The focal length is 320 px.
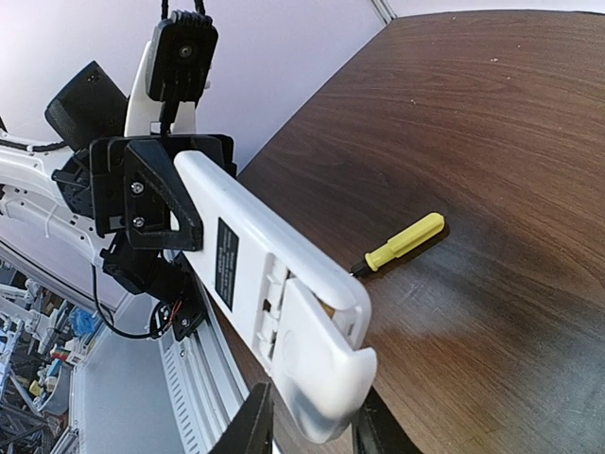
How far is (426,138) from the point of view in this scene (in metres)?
0.362

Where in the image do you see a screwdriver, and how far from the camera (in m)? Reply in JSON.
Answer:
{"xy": [406, 241], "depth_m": 0.283}

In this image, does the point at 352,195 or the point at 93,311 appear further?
the point at 93,311

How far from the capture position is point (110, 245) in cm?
38.7

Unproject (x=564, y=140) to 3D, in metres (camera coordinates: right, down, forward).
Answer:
(0.253, -0.083, 0.237)

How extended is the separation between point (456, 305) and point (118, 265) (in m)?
0.410

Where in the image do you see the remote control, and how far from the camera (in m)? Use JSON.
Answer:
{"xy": [274, 274], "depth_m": 0.100}

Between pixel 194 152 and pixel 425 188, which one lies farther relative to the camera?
pixel 425 188

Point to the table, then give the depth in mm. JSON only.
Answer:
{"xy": [492, 113], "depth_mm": 315}

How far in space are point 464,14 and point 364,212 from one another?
18.84 inches

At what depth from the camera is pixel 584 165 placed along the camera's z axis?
0.212 metres

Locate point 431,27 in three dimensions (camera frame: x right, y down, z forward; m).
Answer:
(0.246, -0.390, 0.520)

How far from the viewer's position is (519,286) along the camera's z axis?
8.17 inches

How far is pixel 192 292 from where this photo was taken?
1.544 ft

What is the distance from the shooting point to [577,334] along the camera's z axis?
6.24 inches

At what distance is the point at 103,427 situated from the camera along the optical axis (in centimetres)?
43.5

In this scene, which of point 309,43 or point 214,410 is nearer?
point 214,410

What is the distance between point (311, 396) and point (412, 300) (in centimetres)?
19.9

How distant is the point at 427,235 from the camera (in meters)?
0.280

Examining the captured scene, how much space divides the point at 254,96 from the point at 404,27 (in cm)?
36.3
